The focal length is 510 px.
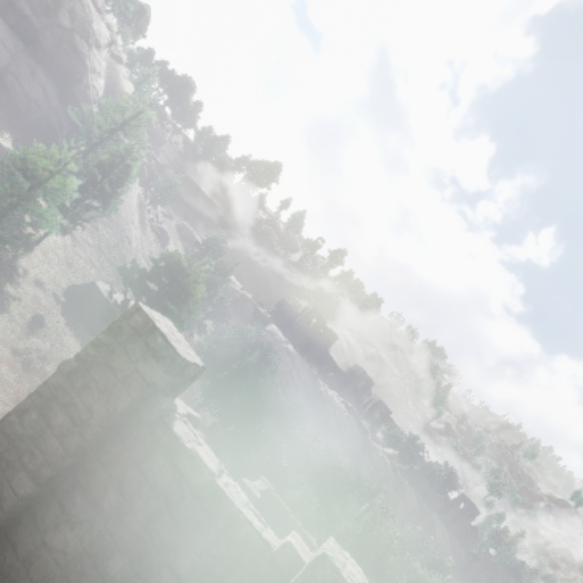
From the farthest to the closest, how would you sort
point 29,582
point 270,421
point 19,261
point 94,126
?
point 94,126, point 270,421, point 19,261, point 29,582

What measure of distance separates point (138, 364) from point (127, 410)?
772mm

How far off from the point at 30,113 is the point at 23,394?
33100mm

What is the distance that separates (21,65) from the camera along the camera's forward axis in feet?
166

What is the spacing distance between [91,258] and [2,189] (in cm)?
2461

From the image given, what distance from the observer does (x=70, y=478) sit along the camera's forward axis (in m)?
8.27

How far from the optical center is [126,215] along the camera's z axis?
62683 mm

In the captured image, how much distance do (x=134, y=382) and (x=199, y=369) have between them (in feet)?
4.09

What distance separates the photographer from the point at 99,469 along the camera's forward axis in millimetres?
8238

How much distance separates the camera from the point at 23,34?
52.3 metres

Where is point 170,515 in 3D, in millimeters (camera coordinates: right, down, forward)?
(-1902, 3584, 7773)

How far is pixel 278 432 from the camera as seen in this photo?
44404 mm

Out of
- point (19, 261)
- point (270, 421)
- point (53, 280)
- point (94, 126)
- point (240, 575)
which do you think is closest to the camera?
point (240, 575)

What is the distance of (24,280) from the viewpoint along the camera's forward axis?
119 feet

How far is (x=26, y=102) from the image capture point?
50.9 metres

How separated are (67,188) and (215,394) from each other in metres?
25.1

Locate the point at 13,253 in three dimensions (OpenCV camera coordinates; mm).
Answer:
(-18787, -2211, 36527)

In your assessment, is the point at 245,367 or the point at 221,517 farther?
the point at 245,367

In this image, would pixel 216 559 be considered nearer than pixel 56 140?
Yes

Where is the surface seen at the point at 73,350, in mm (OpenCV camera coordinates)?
(-15142, 4431, 36401)

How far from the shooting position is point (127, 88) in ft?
224

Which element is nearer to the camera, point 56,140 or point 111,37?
point 56,140

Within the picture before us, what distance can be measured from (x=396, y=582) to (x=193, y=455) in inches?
2105
